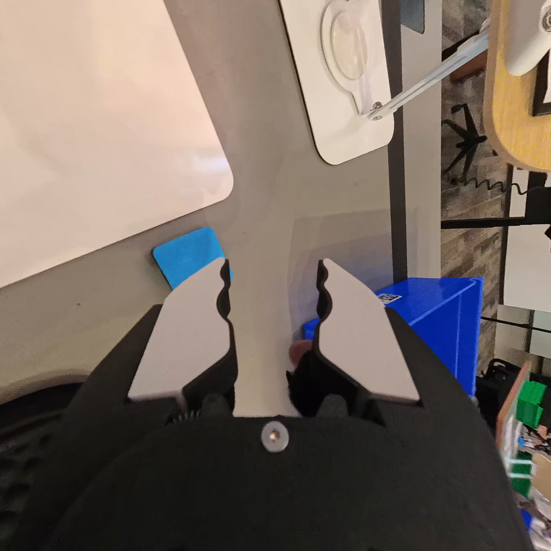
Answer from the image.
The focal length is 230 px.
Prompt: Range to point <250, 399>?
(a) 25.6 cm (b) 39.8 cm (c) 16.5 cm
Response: a

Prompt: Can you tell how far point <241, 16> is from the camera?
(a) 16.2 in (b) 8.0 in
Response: b

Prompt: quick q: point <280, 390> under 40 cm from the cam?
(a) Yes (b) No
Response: a

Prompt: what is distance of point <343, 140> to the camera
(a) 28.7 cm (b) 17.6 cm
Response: a

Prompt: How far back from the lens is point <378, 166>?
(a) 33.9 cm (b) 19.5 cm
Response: a

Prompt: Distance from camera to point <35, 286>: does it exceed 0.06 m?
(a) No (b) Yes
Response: b

